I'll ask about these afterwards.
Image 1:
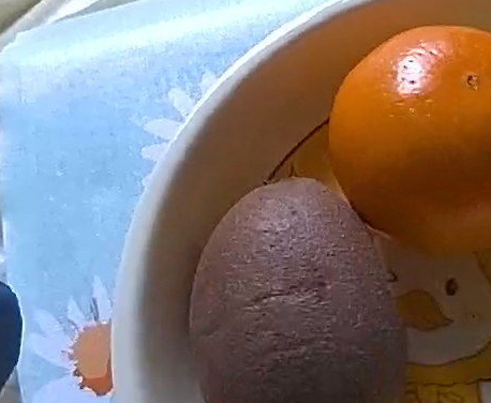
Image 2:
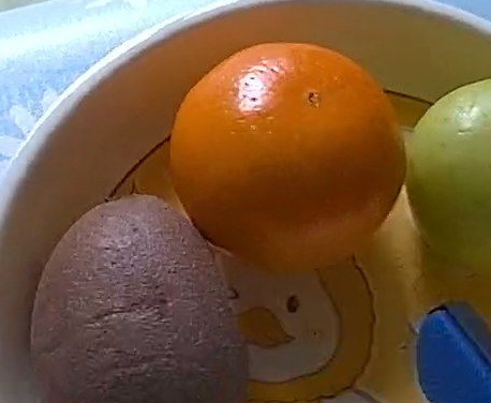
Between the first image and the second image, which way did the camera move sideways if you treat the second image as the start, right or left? left
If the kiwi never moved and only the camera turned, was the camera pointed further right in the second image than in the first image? yes
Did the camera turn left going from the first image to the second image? no
